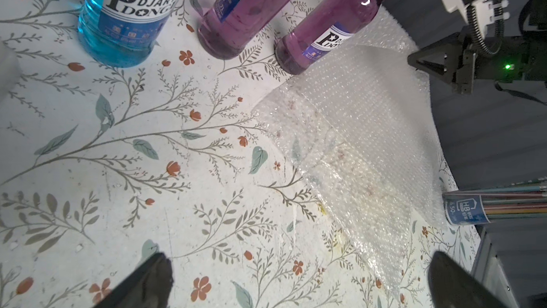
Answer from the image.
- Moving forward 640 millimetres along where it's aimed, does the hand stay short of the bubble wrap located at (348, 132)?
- No
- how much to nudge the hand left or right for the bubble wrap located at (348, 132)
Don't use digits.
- Right: eighty-three millimetres
